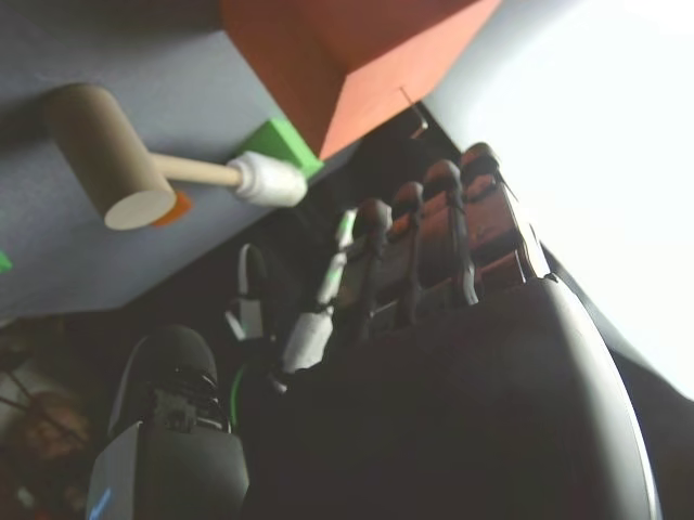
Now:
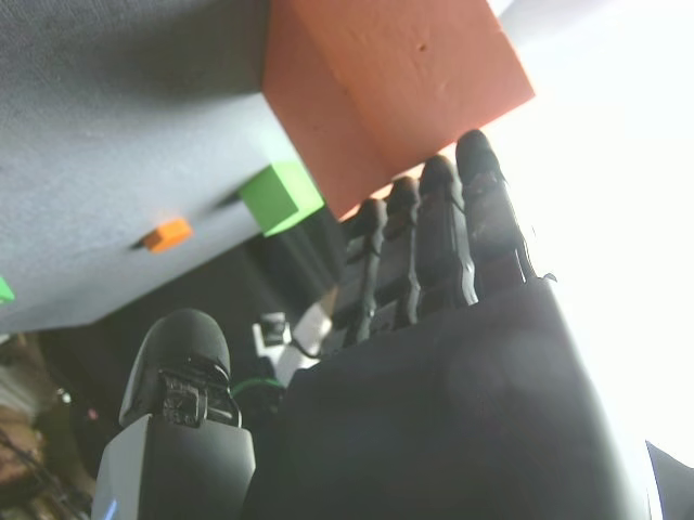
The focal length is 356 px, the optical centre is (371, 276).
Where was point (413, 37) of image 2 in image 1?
out of view
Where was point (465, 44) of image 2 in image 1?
out of view
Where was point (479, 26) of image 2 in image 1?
out of view
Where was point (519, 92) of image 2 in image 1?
out of view
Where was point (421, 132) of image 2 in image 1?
[379, 27]
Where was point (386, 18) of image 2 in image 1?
out of view
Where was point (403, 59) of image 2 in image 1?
out of view
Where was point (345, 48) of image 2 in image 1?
out of view
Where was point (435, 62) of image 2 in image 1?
out of view
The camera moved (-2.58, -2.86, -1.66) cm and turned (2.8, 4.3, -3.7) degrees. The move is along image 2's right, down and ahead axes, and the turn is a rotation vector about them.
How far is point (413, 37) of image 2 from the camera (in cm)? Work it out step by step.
In image 1: out of view, so can't triangulate
Depth: about 17.3 cm
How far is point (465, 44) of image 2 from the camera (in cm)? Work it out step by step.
In image 1: out of view, so can't triangulate
Depth: about 18.0 cm
